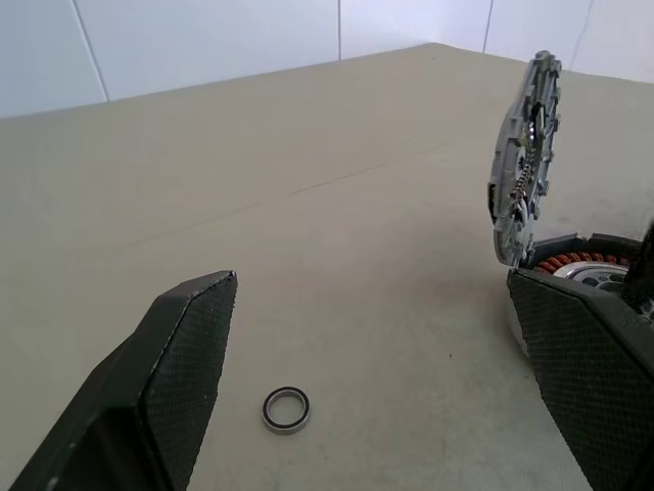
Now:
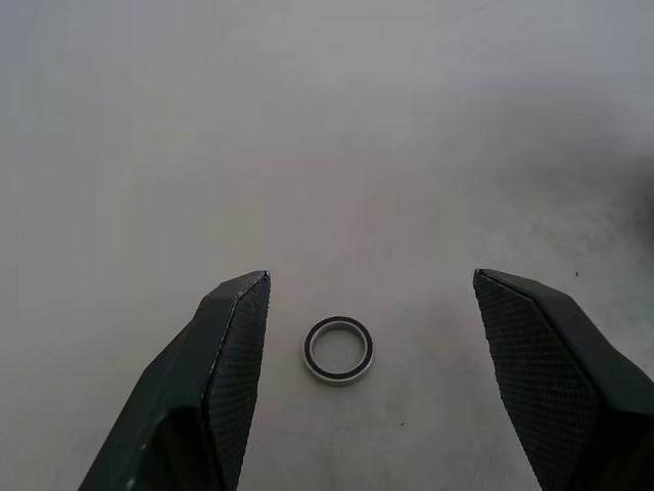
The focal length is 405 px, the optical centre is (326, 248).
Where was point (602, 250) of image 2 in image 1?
[472, 346]
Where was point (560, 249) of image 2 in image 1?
[444, 345]
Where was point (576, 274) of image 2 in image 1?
[453, 364]
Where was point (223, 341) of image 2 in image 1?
on the gripper
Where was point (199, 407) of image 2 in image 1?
on the gripper
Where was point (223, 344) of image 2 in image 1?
on the gripper
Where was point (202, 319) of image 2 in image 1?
on the gripper
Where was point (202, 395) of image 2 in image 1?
on the gripper
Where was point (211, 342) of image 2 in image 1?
on the gripper
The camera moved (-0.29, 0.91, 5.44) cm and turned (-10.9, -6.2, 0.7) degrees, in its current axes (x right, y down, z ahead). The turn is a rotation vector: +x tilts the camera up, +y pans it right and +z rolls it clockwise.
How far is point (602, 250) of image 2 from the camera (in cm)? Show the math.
Same point in image 1: (472, 346)
Lens distortion: small
Without the rotation = (472, 346) rotated by (10.9, 6.2, -0.7) degrees = (520, 268)
Parallax in x = 520 - 602 = -82 px
Pixels from centre = 520 - 326 = 194 px
Depth = (focal length × move right - pixels from centre × move ahead) / parallax = (405 × (-0.29) - 194 × 5.44) / (-82) = (-117.45 - 1055.36) / (-82) = -1172.81 / (-82) = 14.3 cm
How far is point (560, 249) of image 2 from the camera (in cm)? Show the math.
Same point in image 1: (444, 345)
Lens distortion: small
Without the rotation = (444, 345) rotated by (10.9, 6.2, -0.7) degrees = (490, 267)
Parallax in x = 490 - 560 = -70 px
Pixels from centre = 490 - 326 = 164 px
Depth = (focal length × move right - pixels from centre × move ahead) / parallax = (405 × (-0.29) - 164 × 5.44) / (-70) = (-117.45 - 892.16) / (-70) = -1009.61 / (-70) = 14.4 cm
